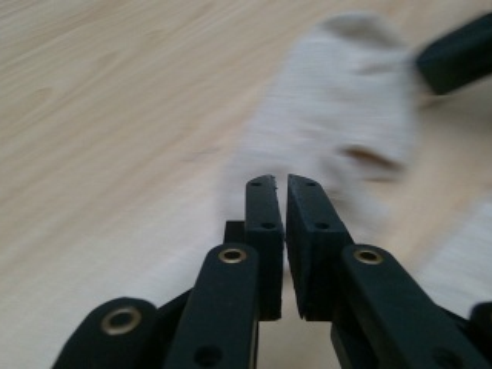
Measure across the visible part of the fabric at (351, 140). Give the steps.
True size ≈ 8.3 cm
Edges: (265, 99), (403, 165)
Size in pixels = √((403 - 265)² + (165 - 99)²) = 153 px
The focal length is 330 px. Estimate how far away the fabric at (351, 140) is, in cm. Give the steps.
Distance = focal length · true size / size in pixels = 330 · 8.3 / 153 = 17.9 cm
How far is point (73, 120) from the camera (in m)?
0.195
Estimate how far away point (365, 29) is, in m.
0.219
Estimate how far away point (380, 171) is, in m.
0.162
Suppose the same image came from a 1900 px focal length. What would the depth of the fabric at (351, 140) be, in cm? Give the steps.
Distance = focal length · true size / size in pixels = 1900 · 8.3 / 153 = 103.1 cm
